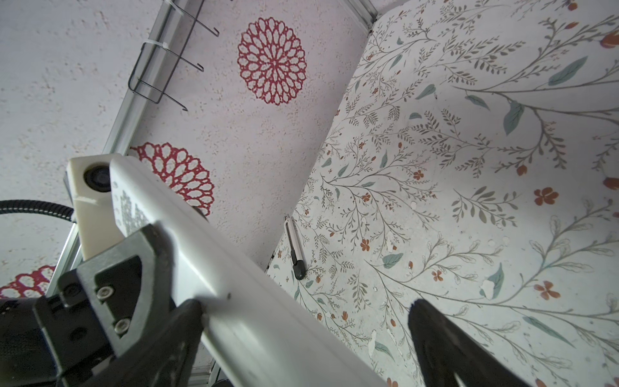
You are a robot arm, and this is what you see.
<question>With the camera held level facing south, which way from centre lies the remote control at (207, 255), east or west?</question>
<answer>East</answer>
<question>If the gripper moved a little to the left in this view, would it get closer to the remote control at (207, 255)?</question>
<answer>Yes</answer>
